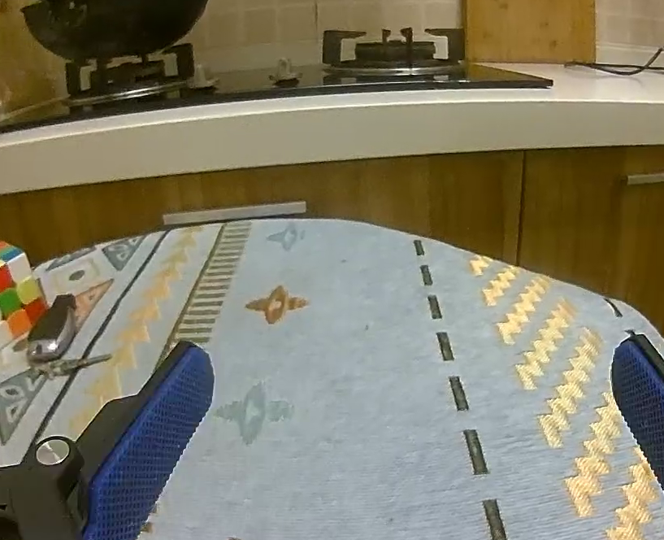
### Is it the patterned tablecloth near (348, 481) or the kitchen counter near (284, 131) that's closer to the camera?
The patterned tablecloth.

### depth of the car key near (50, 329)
0.310 m.

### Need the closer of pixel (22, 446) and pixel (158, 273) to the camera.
Pixel (22, 446).

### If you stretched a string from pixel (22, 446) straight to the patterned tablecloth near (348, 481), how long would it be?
0.183 m.

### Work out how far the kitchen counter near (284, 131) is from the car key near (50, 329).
0.262 m.

